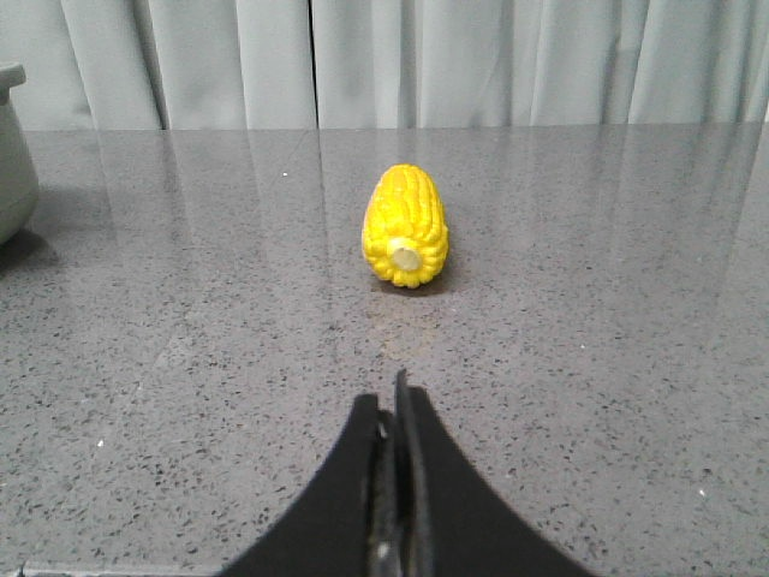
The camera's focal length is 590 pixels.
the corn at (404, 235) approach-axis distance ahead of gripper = 21.9 cm
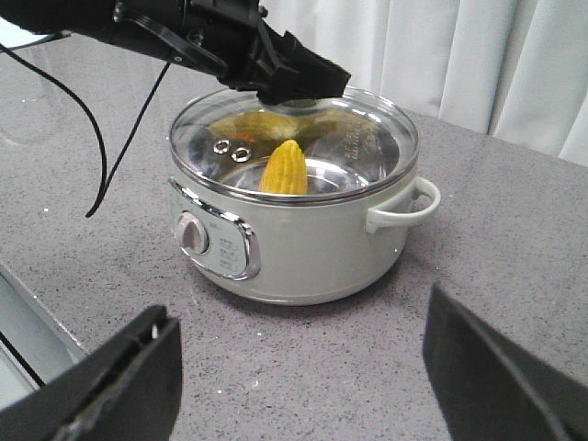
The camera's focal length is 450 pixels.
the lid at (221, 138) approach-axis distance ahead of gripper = 38.2 cm
